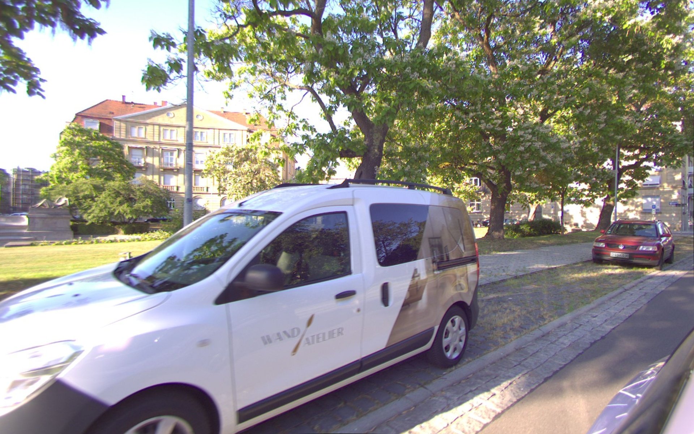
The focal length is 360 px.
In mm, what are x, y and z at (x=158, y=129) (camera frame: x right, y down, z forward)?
(-33549, -14634, 65451)

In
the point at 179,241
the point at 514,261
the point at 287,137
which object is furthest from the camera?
the point at 287,137

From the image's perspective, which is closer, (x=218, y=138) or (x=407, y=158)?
(x=407, y=158)

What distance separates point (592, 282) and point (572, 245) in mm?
10524

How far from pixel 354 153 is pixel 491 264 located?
592 cm

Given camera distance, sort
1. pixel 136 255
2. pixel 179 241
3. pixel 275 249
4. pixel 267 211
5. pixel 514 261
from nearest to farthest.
pixel 267 211
pixel 179 241
pixel 136 255
pixel 275 249
pixel 514 261

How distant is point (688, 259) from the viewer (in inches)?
524

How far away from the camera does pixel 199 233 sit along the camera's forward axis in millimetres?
3095

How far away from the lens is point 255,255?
12.6ft

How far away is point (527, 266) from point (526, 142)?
20.1ft

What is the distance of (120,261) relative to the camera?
9.79 ft

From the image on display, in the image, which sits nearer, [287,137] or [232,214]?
[232,214]

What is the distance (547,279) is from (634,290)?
61.6 inches

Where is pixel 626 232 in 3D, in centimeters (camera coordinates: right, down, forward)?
(999, 66, 1259)

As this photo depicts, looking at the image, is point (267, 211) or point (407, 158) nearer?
point (267, 211)

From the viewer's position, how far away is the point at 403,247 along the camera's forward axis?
3.56 metres

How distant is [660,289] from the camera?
7471mm

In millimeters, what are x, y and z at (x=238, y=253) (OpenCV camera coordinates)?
(-1077, 404, 3698)

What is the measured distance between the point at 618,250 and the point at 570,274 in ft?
10.6

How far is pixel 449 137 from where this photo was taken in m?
18.6

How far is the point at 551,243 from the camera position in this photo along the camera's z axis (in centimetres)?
1706

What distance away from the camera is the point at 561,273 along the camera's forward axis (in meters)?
9.09

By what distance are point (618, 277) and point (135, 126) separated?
72485 millimetres
